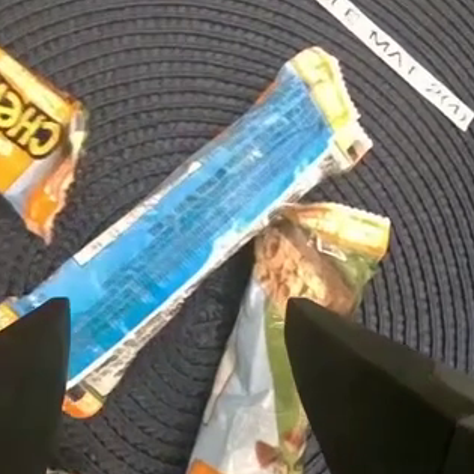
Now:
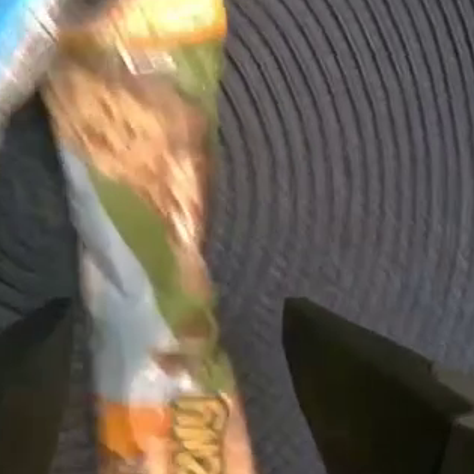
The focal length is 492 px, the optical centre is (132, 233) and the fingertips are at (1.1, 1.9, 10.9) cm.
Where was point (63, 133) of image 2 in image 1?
[259, 272]
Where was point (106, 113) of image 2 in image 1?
[293, 270]
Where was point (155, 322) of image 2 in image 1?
[267, 421]
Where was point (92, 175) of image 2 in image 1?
[266, 302]
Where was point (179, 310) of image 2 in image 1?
[290, 422]
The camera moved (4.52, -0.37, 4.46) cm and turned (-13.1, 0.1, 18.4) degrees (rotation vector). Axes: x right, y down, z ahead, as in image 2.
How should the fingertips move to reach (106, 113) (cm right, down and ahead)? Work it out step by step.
Same point in image 1: (293, 270)
Lens distortion: small
Without the rotation = (293, 270) rotated by (13.1, -0.1, -18.4) degrees = (281, 105)
Shift in x = 281 − 106 = 175 px
Pixels from centre = 281 − 132 = 149 px
Depth = (focal length × move right − pixels from centre × move ahead) / shift = (492 × 4.52 − 149 × 4.46) / 175 = (2223.84 − 664.54) / 175 = 1559.3 / 175 = 8.9 cm
Right of the camera = (x − centre x) × depth / focal length = (106 − 132) × 8.9 / 492 = -0.5 cm
Down from the camera = (y − centre y) × depth / focal length = (113 − 233) × 8.9 / 492 = -2.2 cm
Offset = (right, down, depth) − fingertips = (-0.5, -2.2, 8.9) − (1.1, 1.9, 10.9) = (-1.6, -4.1, -2.0) cm
Between the fingers? no
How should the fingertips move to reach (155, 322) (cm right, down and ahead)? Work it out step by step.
Same point in image 1: (267, 421)
Lens distortion: small
Without the rotation = (267, 421) rotated by (13.1, -0.1, -18.4) degrees = (292, 254)
Shift in x = 292 − 155 = 137 px
Pixels from centre = 292 − 132 = 160 px
Depth = (focal length × move right − pixels from centre × move ahead) / shift = (492 × 4.52 − 160 × 4.46) / 137 = (2223.84 − 713.6) / 137 = 1510.24 / 137 = 11.0 cm
Right of the camera = (x − centre x) × depth / focal length = (155 − 132) × 11.0 / 492 = 0.5 cm
Down from the camera = (y − centre y) × depth / focal length = (322 − 233) × 11.0 / 492 = 2.0 cm
Offset = (right, down, depth) − fingertips = (0.5, 2.0, 11.0) − (1.1, 1.9, 10.9) = (-0.6, 0.1, 0.1) cm
Between the fingers? yes
